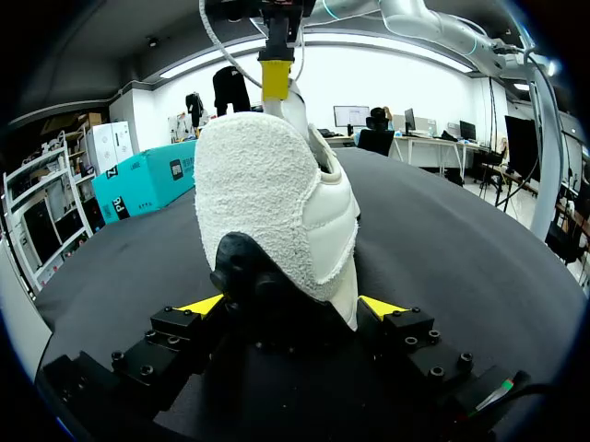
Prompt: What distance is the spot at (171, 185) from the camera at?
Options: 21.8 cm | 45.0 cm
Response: 45.0 cm

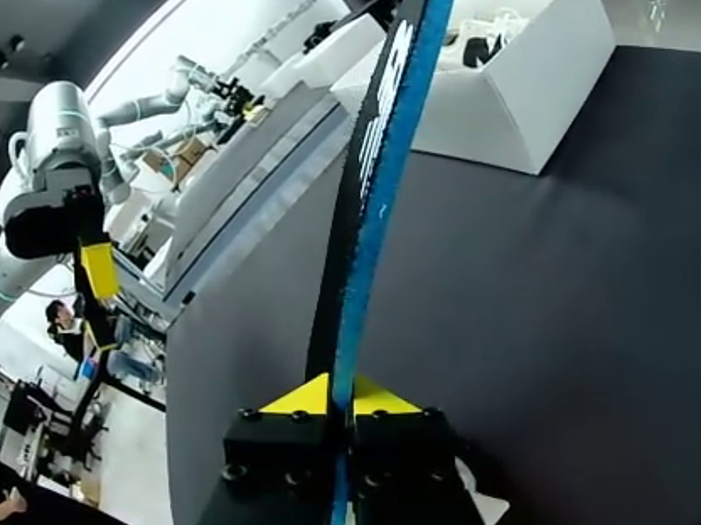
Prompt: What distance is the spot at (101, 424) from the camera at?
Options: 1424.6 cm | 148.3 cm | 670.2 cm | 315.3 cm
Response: 315.3 cm

